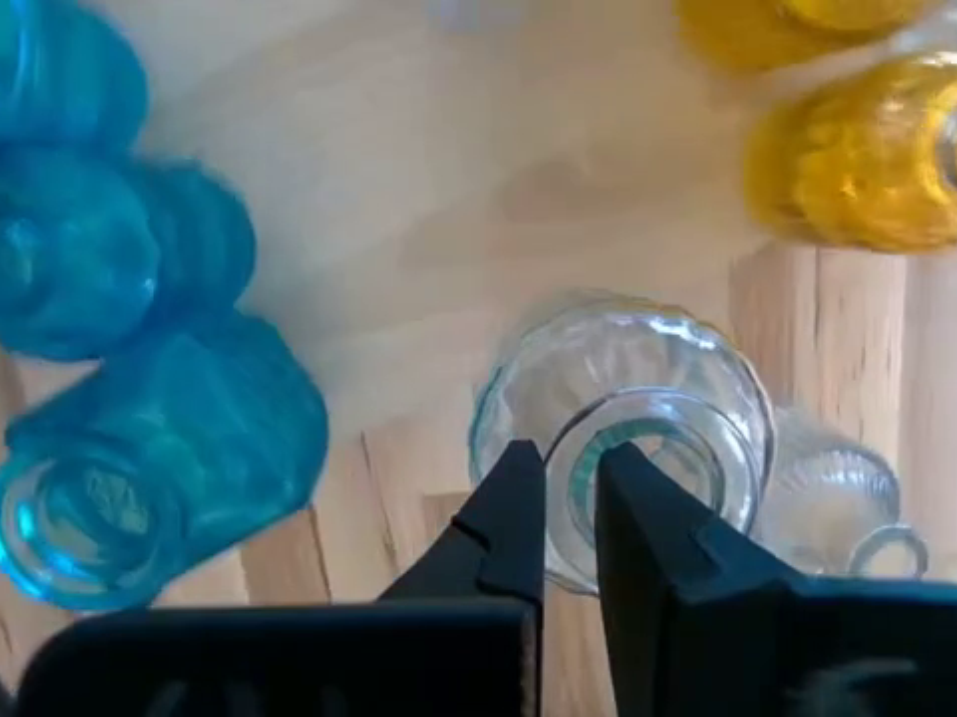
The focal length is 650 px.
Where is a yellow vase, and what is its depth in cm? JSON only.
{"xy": [890, 162], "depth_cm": 18.0}
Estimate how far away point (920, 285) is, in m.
0.325
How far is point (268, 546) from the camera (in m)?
0.344
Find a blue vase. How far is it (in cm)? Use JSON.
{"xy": [86, 247], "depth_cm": 17.8}
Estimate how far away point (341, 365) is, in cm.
27.7
